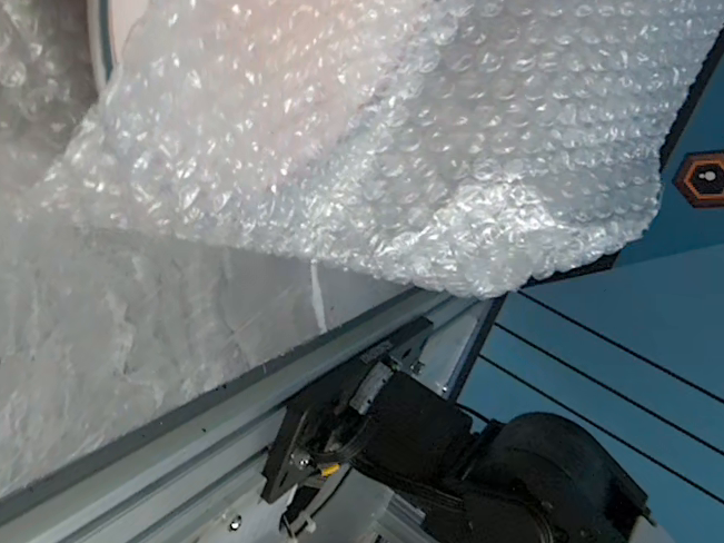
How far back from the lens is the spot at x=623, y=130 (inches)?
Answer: approximately 12.7 in
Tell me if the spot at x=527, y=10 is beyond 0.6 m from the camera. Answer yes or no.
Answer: no
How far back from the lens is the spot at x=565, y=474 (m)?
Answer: approximately 0.465 m
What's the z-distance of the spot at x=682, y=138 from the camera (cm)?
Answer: approximately 72.0 cm
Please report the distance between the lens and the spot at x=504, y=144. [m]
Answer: approximately 0.290 m
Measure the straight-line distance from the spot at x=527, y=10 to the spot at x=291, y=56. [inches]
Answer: approximately 4.3 in
